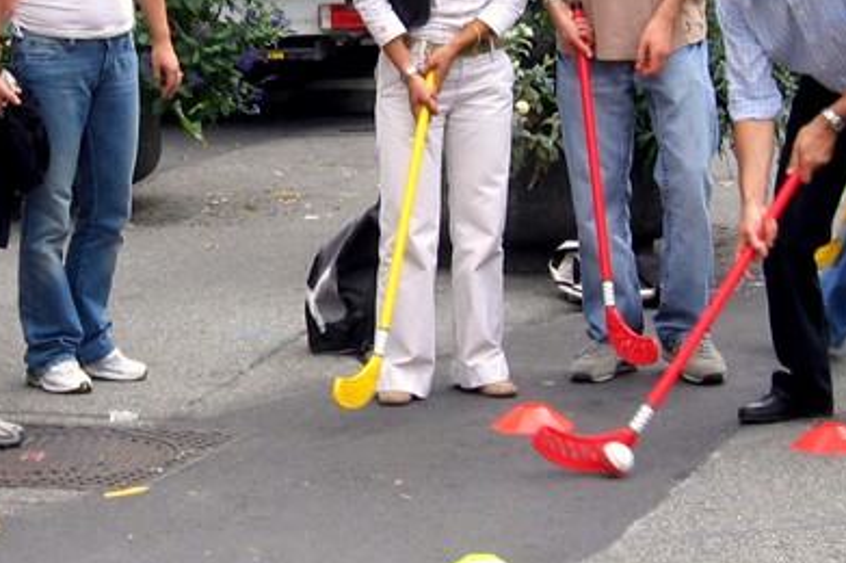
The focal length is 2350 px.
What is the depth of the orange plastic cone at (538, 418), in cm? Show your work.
Edges: (492, 426), (565, 416)
Real size ≈ 18.8 cm
Size in pixels = √((565 − 492)² + (426 − 416)²) = 74 px
Distance = focal length × real size / size in pixels = 2350 × 18.8 / 74 = 597.0 cm
